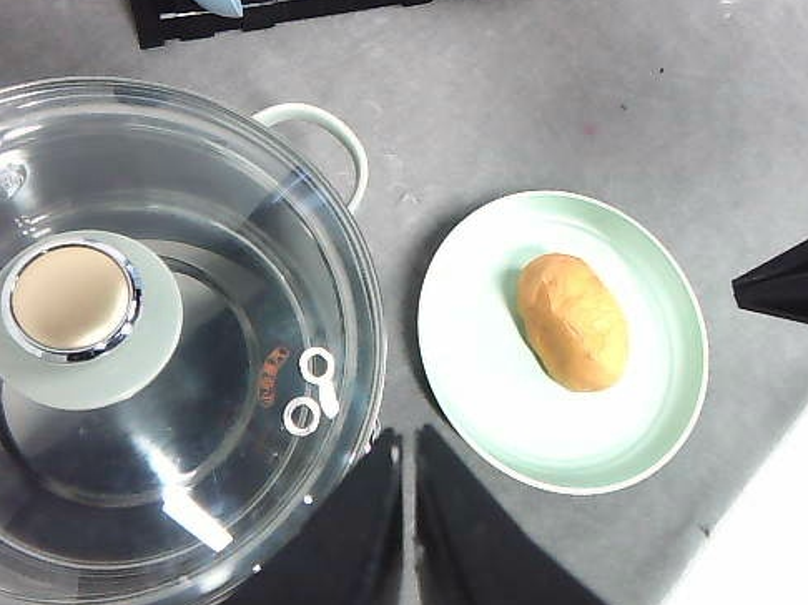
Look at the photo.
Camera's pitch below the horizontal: 70 degrees
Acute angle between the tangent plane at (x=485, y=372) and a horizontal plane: 0 degrees
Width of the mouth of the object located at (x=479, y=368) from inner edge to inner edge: 20 cm
